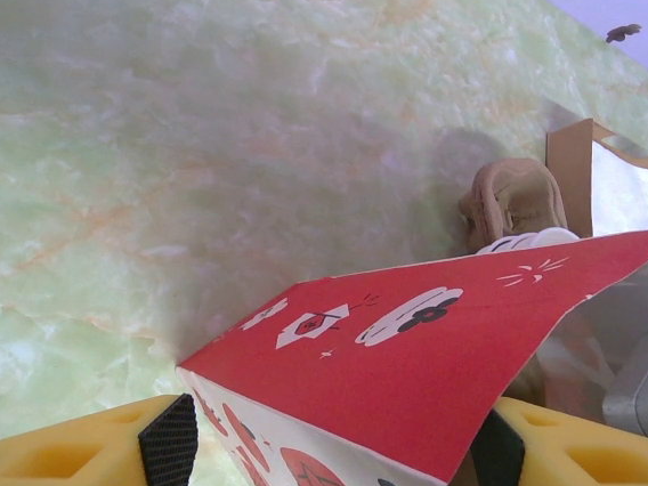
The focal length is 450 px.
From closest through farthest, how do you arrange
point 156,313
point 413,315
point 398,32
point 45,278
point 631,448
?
point 631,448, point 413,315, point 45,278, point 156,313, point 398,32

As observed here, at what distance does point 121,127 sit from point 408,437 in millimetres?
302

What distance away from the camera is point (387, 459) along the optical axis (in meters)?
0.09

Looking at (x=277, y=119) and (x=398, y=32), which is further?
(x=398, y=32)

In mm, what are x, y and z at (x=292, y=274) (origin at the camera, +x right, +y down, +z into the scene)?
(-25, 25, 357)

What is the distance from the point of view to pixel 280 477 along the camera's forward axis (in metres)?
0.18

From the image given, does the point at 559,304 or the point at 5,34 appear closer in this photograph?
the point at 559,304

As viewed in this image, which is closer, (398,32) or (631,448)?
(631,448)

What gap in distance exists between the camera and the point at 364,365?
128 mm

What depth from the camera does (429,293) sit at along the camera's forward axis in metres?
0.15

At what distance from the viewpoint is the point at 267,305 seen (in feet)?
1.08

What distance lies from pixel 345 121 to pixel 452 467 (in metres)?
0.36

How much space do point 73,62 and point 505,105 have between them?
438 millimetres

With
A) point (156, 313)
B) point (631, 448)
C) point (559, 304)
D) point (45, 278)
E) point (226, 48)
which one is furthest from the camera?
point (226, 48)

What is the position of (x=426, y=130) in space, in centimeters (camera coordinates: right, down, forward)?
(10.3, -11.3, 45.2)

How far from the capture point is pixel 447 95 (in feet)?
1.56

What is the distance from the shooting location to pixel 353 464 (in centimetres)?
10.1

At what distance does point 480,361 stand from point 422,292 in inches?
2.46

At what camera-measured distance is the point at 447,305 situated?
13.4cm

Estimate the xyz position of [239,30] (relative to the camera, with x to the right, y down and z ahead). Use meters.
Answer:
(-0.070, -0.175, 0.371)

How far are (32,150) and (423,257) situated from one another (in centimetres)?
32.1

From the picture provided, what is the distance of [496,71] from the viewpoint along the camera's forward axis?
0.52 metres
